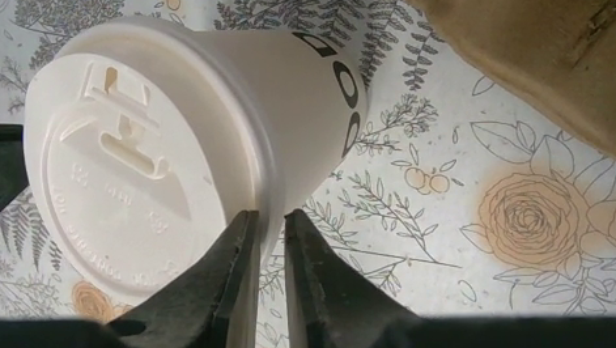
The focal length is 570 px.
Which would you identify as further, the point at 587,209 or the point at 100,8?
the point at 100,8

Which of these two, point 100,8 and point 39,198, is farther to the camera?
point 100,8

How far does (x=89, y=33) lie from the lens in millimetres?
152

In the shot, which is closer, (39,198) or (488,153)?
(39,198)

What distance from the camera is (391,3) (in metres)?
0.23

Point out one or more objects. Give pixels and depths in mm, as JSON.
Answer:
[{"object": "pulp tray", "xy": [578, 0], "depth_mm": 185}, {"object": "cup", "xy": [292, 109], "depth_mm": 176}]

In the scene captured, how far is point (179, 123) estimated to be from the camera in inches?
5.52

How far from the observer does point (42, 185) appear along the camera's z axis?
6.83 inches

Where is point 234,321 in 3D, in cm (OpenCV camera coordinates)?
(-1.2, 2.3, 8.9)

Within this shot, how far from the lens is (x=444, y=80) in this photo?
0.748ft

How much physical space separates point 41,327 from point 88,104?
0.13 m

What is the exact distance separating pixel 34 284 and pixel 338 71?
12.14 inches

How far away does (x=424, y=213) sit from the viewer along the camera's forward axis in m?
0.25

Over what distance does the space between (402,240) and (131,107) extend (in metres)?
0.15

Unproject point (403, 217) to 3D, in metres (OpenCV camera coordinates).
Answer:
(0.042, 0.019, 0.255)

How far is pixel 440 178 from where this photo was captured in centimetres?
24.2

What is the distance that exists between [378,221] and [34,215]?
0.25 metres

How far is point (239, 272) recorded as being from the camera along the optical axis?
101 millimetres
